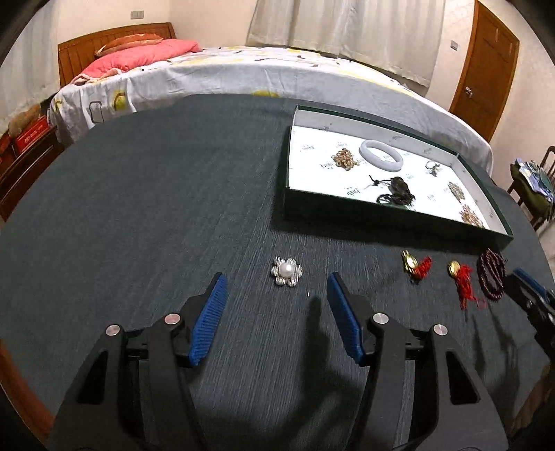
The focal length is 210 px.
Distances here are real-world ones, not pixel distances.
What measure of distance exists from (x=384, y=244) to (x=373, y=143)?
192 millimetres

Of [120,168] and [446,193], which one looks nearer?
[120,168]

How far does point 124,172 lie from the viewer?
8.14 inches

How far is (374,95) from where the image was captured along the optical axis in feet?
1.52

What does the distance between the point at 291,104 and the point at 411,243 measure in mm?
413

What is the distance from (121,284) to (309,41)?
197.1 centimetres

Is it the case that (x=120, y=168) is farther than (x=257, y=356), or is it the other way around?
(x=120, y=168)

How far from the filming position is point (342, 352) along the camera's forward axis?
112 millimetres

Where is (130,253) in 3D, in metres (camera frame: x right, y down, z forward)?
(-0.118, 0.023, 0.141)

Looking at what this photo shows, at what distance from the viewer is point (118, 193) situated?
0.601ft

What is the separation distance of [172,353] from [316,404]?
0.09 m

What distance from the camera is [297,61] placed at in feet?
2.09

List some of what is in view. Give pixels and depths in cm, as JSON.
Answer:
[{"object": "pearl flower brooch", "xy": [287, 271], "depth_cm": 14.3}]

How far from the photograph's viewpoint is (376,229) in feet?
0.56

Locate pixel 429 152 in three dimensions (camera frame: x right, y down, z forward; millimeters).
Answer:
(277, -130, 302)

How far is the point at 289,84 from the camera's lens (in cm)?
48.6

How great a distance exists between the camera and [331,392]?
0.09 metres

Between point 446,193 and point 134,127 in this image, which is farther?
point 134,127
